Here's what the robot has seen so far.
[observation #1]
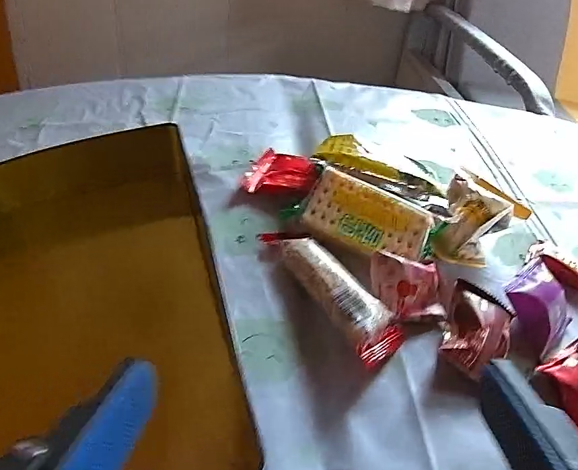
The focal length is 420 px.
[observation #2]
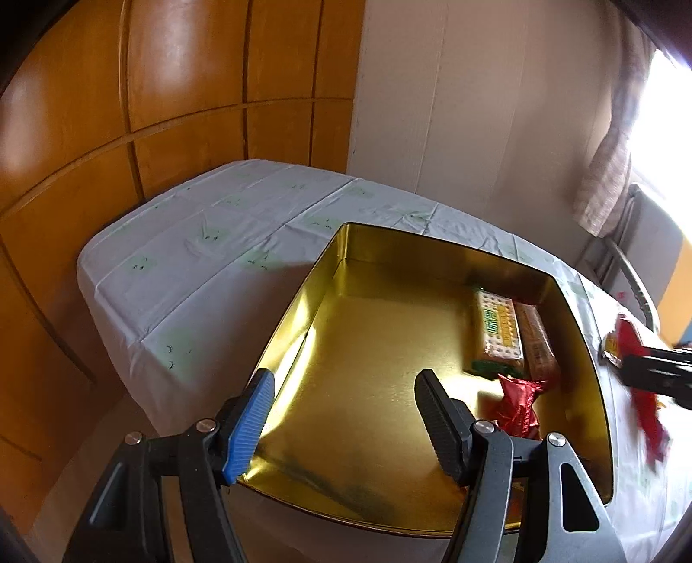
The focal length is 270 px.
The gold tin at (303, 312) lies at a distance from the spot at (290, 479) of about 132 mm.
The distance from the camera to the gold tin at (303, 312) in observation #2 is 220 mm.
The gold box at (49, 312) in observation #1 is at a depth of 248 mm.
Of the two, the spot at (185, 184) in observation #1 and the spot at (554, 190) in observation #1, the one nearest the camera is the spot at (185, 184) in observation #1.
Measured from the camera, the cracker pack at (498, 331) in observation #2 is 230 mm away.
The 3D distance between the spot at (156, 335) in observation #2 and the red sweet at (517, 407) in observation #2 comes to 332 mm.
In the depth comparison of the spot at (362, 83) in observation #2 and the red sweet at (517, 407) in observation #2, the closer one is the red sweet at (517, 407) in observation #2.
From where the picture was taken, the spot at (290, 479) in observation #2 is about 145 mm away.
